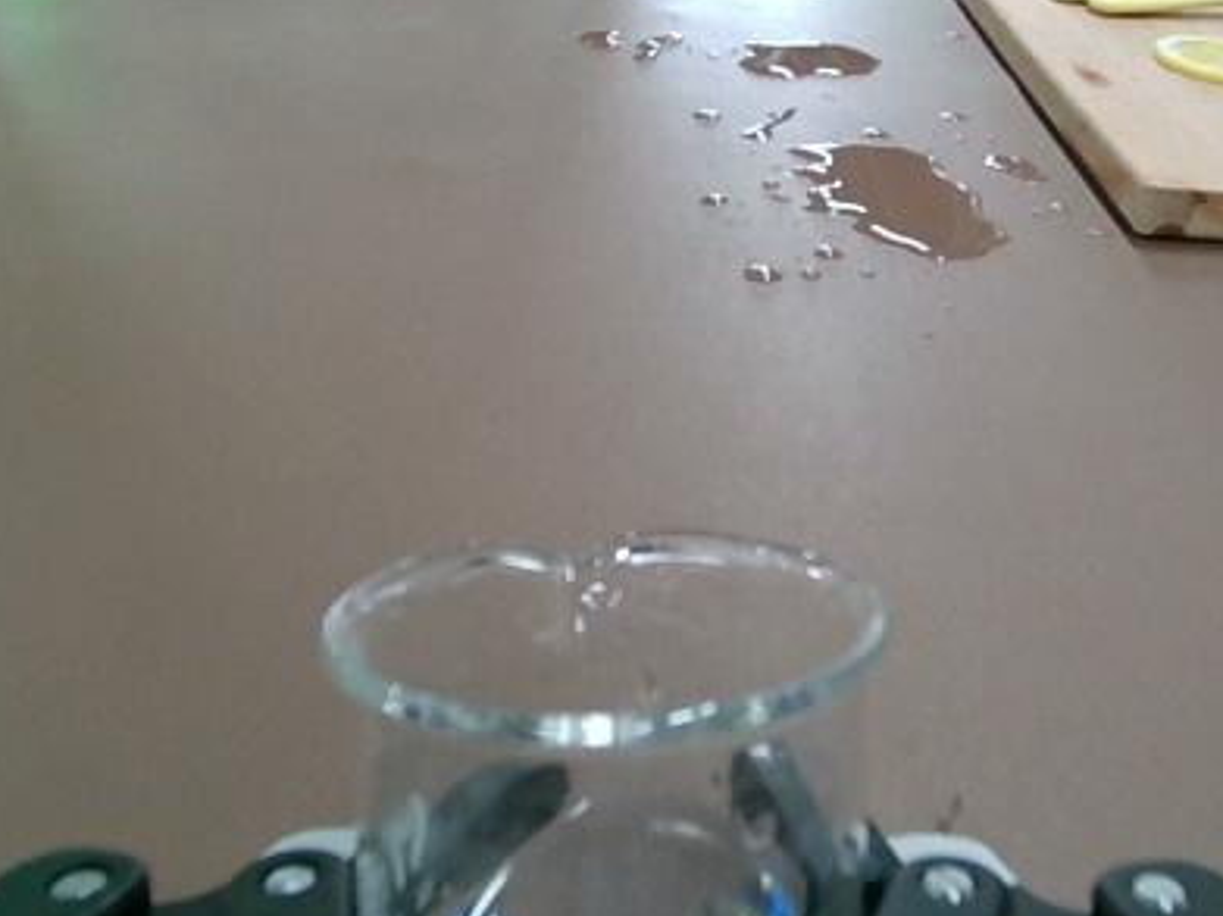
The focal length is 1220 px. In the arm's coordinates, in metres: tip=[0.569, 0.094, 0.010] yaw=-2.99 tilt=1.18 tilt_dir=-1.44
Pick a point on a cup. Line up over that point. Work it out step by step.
Cup: pixel (611, 839)
Where the gripper would land: (659, 868)
Error right in the picture ≈ -0.004 m
Error up in the picture ≈ -0.030 m (measured in the arm's xy plane; from this camera angle, the point appears above the landing spot)
Picture right, in the arm's axes = (cos(yaw), sin(yaw)) = (cos(-2.99), sin(-2.99)) = (-0.989, -0.151)
Picture up, in the arm's axes = (-sin(yaw), cos(yaw)) = (0.151, -0.989)
Move = error right × picture right + error up × picture up = -0.004 × (-0.989, -0.151) + (-0.030) × (0.151, -0.989) = (-0.001, 0.030) m
Target = tip + move = (0.569, 0.094) + (-0.001, 0.030) = (0.568, 0.124) m
Distance to move = √((-0.001)² + 0.030²) = 0.030 m
Lined up before moving (within 0.02 m)? 0.030 ≥ 0.02, so no
